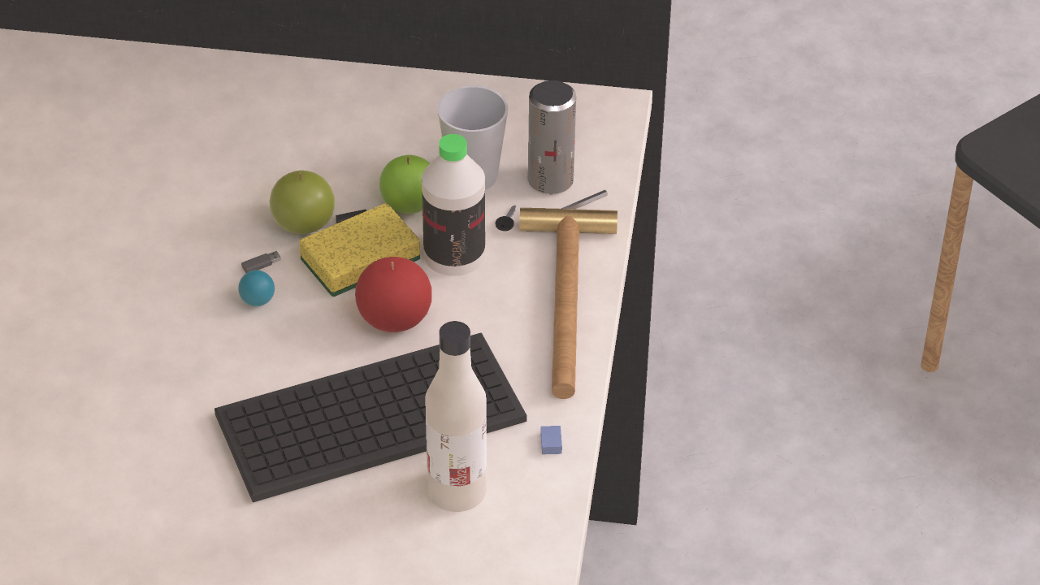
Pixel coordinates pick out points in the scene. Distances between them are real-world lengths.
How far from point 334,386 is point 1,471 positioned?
35.4cm

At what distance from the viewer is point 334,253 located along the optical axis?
271.7cm

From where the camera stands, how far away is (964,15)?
4.558m

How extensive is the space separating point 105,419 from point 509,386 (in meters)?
0.427

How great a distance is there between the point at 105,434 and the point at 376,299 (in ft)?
1.045

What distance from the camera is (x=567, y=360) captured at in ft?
8.567

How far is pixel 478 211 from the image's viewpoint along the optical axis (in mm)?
2687

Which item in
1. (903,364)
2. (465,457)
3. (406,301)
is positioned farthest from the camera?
(903,364)

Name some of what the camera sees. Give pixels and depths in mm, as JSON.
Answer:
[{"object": "hammer", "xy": [566, 279], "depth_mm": 2697}, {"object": "key", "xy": [505, 220], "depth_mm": 2796}]

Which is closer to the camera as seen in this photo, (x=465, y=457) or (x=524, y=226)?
(x=465, y=457)

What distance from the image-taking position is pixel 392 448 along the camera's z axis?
2.536 meters

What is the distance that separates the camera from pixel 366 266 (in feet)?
8.888

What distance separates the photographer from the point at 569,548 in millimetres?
2462

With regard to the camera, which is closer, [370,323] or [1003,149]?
[370,323]

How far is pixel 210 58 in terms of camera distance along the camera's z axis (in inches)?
118.18

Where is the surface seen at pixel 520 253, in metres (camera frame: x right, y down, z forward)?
(0.000, -0.044, 2.763)

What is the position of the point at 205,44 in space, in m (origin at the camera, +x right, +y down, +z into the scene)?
(-0.401, -0.317, 3.133)

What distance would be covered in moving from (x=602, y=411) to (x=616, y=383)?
0.878 metres
